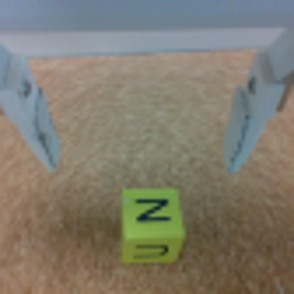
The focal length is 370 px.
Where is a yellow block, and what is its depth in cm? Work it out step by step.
Pixel: (152, 232)
Edges: (154, 190), (154, 260)
Span in the image = 260 − 190 = 70 px
Real span ≈ 4.3 cm
Depth = focal length × real span ÷ span in the image = 370 × 4.3 ÷ 70 = 22.7 cm
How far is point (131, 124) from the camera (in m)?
0.317
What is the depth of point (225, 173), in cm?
29.2
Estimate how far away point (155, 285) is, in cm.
22.8
